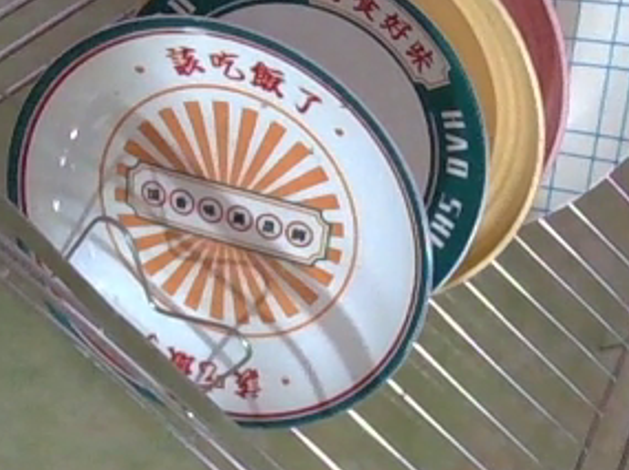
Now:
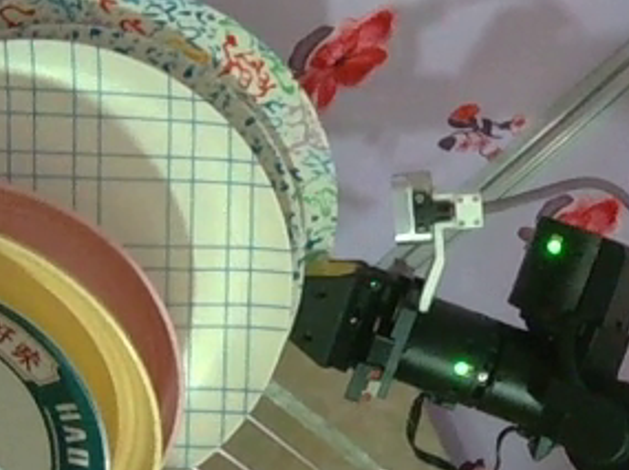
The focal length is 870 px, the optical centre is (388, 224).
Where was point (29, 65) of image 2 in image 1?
out of view
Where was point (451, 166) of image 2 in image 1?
out of view
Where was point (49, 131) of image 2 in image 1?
out of view
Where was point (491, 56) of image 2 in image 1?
out of view
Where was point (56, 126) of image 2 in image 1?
out of view
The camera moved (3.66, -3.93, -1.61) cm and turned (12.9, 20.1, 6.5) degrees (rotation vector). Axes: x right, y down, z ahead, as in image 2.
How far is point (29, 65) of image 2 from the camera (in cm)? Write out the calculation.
Same point in image 1: out of view, so can't triangulate
Estimated depth ≈ 43.3 cm
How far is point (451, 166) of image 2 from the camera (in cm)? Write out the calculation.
Same point in image 1: out of view, so can't triangulate
Estimated depth ≈ 91.7 cm
